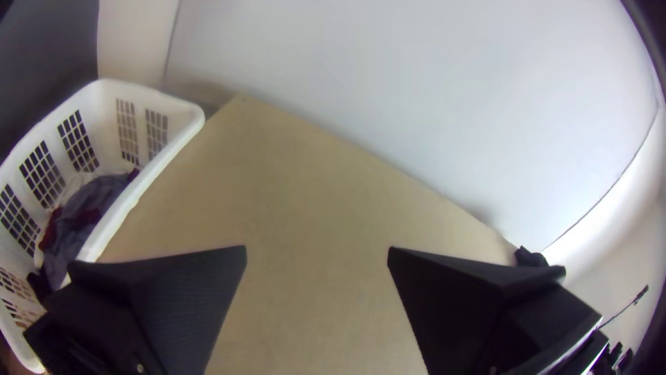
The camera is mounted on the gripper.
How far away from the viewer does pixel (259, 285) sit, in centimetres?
28.1cm

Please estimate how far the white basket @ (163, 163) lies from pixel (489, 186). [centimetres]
91.0cm

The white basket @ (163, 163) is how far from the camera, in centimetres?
30.7cm

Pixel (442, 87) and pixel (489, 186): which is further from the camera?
pixel (489, 186)

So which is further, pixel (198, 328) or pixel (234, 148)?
pixel (234, 148)

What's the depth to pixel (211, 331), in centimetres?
7.1cm

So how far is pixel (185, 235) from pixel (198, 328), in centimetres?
25.3cm

